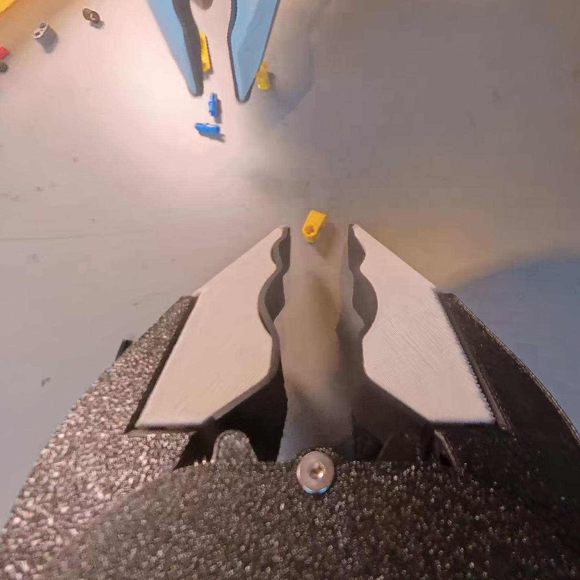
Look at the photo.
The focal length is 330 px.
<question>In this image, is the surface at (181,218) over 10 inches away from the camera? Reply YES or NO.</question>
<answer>NO</answer>
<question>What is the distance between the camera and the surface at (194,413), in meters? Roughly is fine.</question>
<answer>0.07 meters</answer>
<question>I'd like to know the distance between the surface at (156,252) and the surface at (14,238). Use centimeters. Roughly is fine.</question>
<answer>9 centimeters</answer>
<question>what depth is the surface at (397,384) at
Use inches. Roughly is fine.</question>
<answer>3 inches</answer>
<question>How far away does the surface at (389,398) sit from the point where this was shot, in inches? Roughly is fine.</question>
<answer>3 inches</answer>
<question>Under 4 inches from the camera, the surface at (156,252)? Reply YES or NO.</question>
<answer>NO</answer>
